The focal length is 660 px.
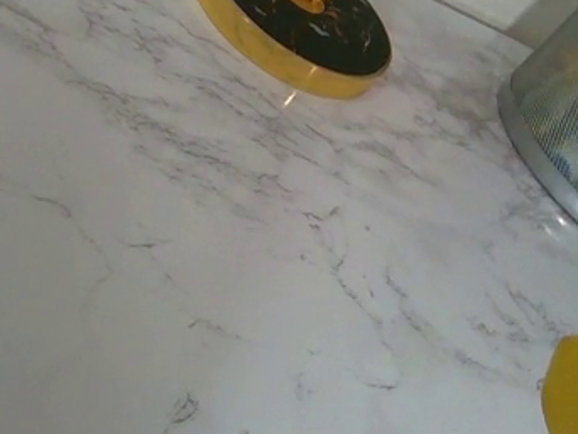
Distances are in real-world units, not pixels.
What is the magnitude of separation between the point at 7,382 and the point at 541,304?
33.3 cm

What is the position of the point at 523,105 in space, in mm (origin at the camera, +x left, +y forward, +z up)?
(-187, 555, 91)

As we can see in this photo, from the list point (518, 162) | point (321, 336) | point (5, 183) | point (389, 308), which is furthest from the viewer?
point (518, 162)

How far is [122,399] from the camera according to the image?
0.779ft

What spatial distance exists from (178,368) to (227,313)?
38 mm

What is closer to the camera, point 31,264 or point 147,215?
point 31,264

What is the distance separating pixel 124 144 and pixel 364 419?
0.16 metres

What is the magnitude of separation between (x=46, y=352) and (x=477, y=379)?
225 mm

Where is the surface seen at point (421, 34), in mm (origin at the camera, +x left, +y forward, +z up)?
(-114, 582, 159)

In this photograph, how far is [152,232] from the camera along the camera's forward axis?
0.944 feet

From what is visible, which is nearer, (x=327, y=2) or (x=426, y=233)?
(x=426, y=233)

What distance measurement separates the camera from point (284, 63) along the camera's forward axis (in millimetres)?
406

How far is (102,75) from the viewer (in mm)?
324

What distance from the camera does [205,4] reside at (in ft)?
1.34

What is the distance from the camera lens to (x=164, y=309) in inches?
10.62

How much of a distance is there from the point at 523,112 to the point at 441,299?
9.40 inches

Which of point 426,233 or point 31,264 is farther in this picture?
point 426,233

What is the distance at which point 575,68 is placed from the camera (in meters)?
0.52

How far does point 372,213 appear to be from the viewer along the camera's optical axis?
0.39m

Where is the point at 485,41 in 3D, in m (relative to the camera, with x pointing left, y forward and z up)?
(-0.190, 0.659, 0.172)

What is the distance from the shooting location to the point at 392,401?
31.5 centimetres

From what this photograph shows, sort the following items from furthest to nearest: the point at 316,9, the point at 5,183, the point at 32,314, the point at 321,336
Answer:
the point at 316,9
the point at 321,336
the point at 5,183
the point at 32,314

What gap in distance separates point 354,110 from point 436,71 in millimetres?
144
